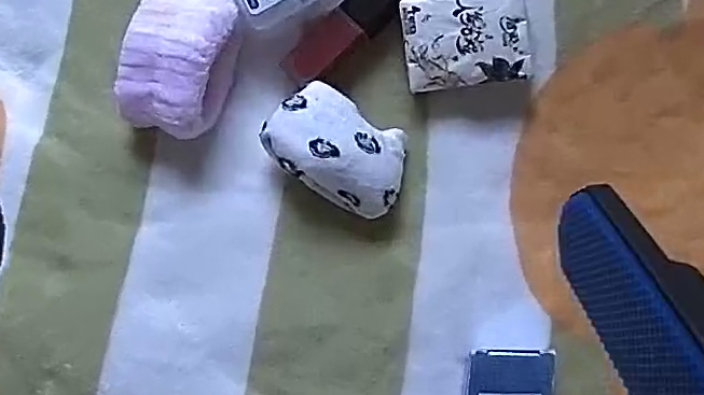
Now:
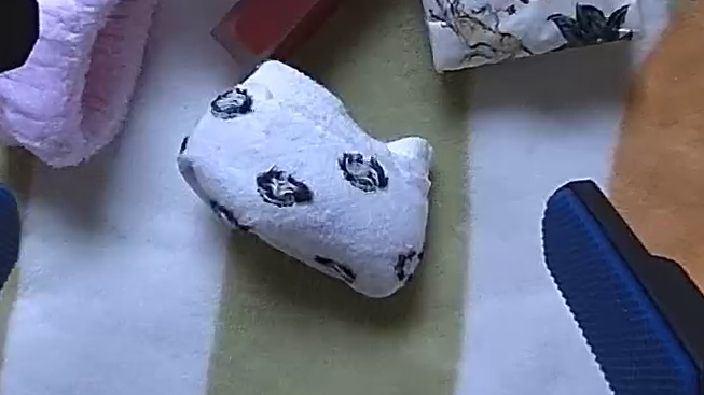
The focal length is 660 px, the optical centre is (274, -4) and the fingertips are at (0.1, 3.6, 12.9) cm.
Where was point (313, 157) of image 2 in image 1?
[340, 133]
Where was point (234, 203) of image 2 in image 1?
[295, 157]
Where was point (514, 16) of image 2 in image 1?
[457, 62]
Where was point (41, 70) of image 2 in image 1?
[182, 78]
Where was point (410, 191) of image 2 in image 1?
[393, 157]
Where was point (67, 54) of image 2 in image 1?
[199, 69]
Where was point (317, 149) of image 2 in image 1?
[343, 129]
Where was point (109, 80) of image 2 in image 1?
[216, 87]
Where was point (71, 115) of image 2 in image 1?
[198, 106]
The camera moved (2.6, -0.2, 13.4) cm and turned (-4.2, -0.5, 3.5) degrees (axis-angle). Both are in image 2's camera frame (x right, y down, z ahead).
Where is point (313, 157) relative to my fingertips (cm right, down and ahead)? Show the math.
In image 1: (340, 133)
Lens distortion: small
Corrected for the turn = (340, 133) rotated by (4.2, 0.5, -3.5) degrees = (352, 79)
Parallax in y = 79 - 157 = -78 px
Pixels from centre = 79 - (-4) = 83 px
Depth = (focal length * move down - pixels from centre * move ahead) / parallax = (660 * (-0.2) - 83 * 13.4) / (-78) = (-132 - 1112.2) / (-78) = -1244.2 / (-78) = 16.0 cm
Right of the camera = (x - centre x) * depth / focal length = (313 - 274) * 16.0 / 660 = 0.9 cm
Down from the camera = (y - centre y) * depth / focal length = (157 - (-4)) * 16.0 / 660 = 3.9 cm
Offset = (right, down, depth) - fingertips = (0.9, 3.9, 16.0) - (0.1, 3.6, 12.9) = (0.8, 0.3, 3.1) cm
Between the fingers? no
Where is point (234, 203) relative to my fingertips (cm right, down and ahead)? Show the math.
In image 1: (295, 157)
Lens distortion: small
Corrected for the turn = (295, 157) rotated by (4.2, 0.5, -3.5) degrees = (309, 105)
Parallax in y = 105 - 203 = -98 px
Pixels from centre = 105 - (-4) = 109 px
Depth = (focal length * move down - pixels from centre * move ahead) / parallax = (660 * (-0.2) - 109 * 13.4) / (-98) = (-132 - 1460.6) / (-98) = -1592.6 / (-98) = 16.3 cm
Right of the camera ≈ -1.0 cm
Down from the camera ≈ 5.3 cm
Offset = (right, down, depth) - fingertips = (-1.0, 5.3, 16.3) - (0.1, 3.6, 12.9) = (-1.1, 1.7, 3.4) cm
Between the fingers? no
